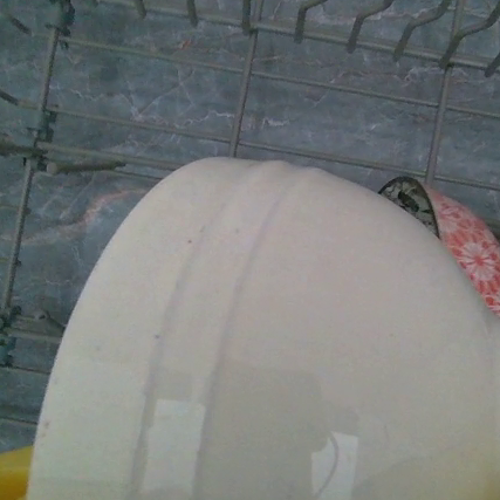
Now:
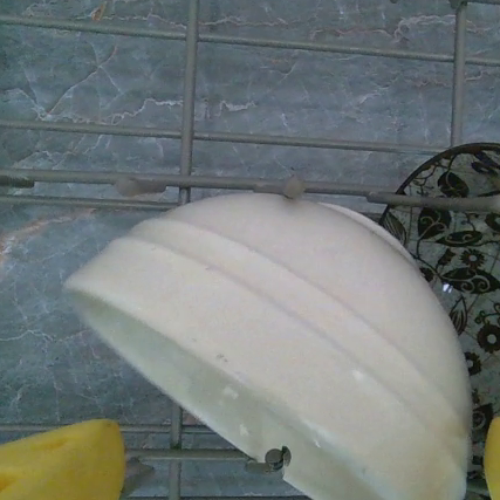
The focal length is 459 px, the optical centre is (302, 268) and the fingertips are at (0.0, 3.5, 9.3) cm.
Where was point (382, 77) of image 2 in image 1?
[390, 112]
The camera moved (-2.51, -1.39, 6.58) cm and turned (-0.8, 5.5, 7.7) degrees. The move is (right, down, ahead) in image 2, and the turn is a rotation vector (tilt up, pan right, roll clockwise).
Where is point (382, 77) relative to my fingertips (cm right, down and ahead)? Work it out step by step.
Same point in image 1: (390, 112)
Lens distortion: small
With the camera's turn undone = (390, 112) rotated by (0.8, -5.5, -7.7) degrees = (324, 99)
Shift in x = 324 - 382 = -58 px
Pixels from centre = 324 - 302 = 22 px
Depth = (focal length · move right - pixels from centre · move ahead) / shift = (459 · (-2.51) - 22 · 6.58) / (-58) = (-1152.09 - 144.76) / (-58) = -1296.85 / (-58) = 22.4 cm
Right of the camera = (x - centre x) · depth / focal length = (382 - 302) · 22.4 / 459 = 3.9 cm
Down from the camera = (y - centre y) · depth / focal length = (77 - 268) · 22.4 / 459 = -9.3 cm
From the fingertips = (right, down, depth) - fingertips = (3.9, -9.3, 22.4) - (0.0, 3.5, 9.3) = (3.9, -12.8, 13.1) cm
Between the fingers? no
